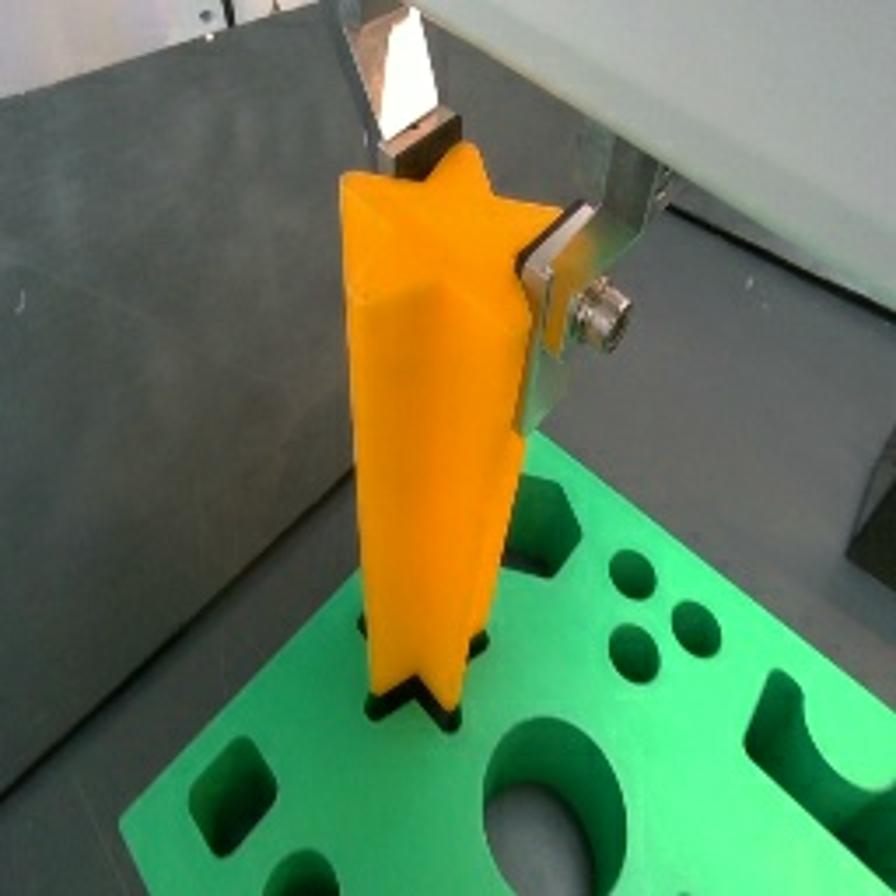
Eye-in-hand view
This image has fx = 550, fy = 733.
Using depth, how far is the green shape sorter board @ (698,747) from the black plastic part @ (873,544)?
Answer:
Roughly 7.3 inches
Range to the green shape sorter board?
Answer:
Roughly 8.3 inches
